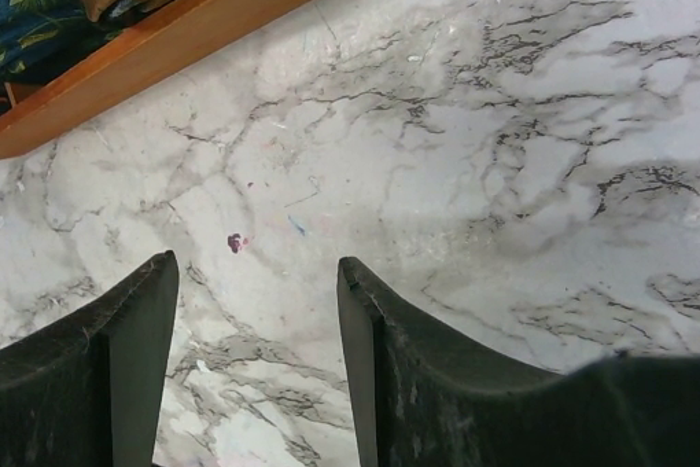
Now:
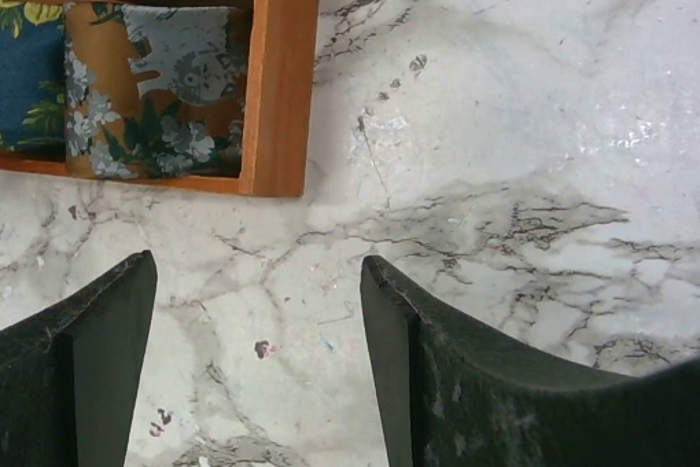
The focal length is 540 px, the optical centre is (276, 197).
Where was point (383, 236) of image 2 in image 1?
[339, 94]
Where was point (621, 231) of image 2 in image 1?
[623, 30]
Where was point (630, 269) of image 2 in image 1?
[638, 79]
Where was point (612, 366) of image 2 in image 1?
[622, 205]
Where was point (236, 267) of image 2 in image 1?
[195, 158]
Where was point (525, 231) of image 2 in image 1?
[500, 54]
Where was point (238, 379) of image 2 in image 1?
[218, 278]
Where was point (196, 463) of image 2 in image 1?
[195, 367]
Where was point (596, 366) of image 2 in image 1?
[600, 209]
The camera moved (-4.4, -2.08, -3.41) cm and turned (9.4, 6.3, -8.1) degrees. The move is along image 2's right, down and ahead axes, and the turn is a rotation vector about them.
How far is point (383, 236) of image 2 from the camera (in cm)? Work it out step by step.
In image 1: (339, 94)
Lens distortion: small
With the camera's turn undone = (339, 94) rotated by (-9.4, -6.3, 8.1) degrees = (286, 190)
Parallax in x = 286 - 383 = -97 px
Pixels from centre = 286 - 276 = 10 px
Depth = (focal length * move right - pixels from centre * move ahead) / parallax = (540 * (-4.4) - 10 * (-3.41)) / (-97) = (-2376 - (-34.1)) / (-97) = -2341.9 / (-97) = 24.1 cm
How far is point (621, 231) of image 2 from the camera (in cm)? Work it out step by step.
In image 1: (623, 30)
Lens distortion: small
With the camera's turn undone = (623, 30) rotated by (-9.4, -6.3, 8.1) degrees = (548, 172)
Parallax in x = 548 - 621 = -73 px
Pixels from centre = 548 - 276 = 272 px
Depth = (focal length * move right - pixels from centre * move ahead) / parallax = (540 * (-4.4) - 272 * (-3.41)) / (-73) = (-2376 - (-927.52)) / (-73) = -1448.48 / (-73) = 19.8 cm
